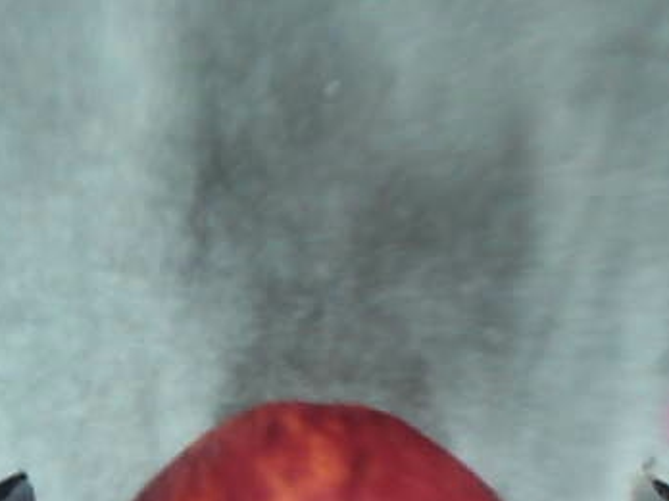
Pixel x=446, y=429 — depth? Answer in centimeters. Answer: 16.3 centimeters
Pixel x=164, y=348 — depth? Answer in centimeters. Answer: 16.8 centimeters
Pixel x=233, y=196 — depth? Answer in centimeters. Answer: 16.4 centimeters
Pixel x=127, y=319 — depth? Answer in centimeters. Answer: 16.9 centimeters
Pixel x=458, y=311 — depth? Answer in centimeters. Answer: 16.1 centimeters
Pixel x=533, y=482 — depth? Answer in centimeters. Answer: 16.3 centimeters
